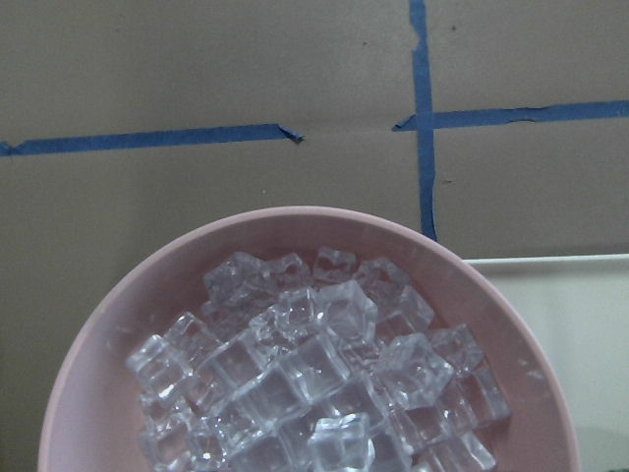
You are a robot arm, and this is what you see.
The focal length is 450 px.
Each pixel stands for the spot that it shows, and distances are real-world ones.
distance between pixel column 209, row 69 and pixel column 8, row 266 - 18.2 centimeters
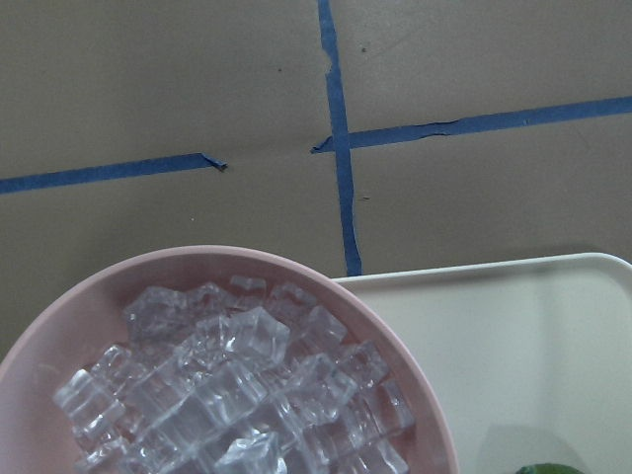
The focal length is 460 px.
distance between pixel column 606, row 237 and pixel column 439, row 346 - 11.9 centimeters
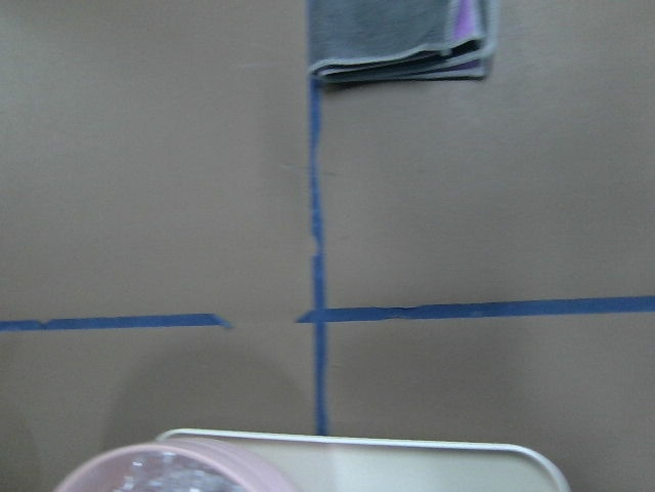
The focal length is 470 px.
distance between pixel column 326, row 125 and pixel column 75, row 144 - 23.7 centimeters
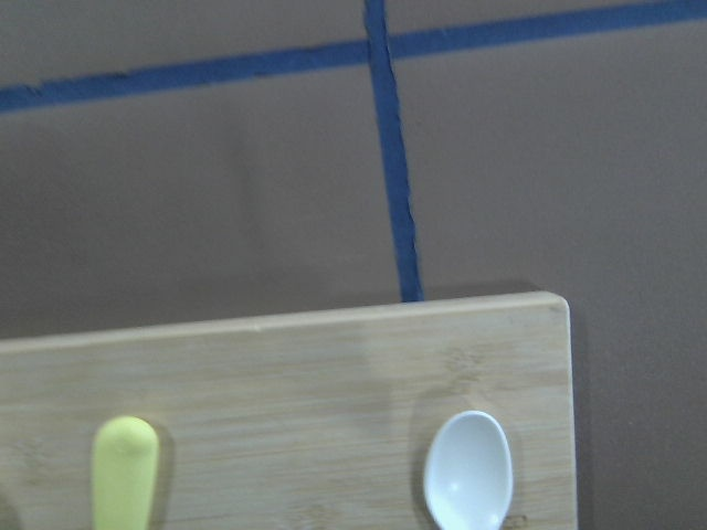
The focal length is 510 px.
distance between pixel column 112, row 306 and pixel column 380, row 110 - 13.1 centimeters
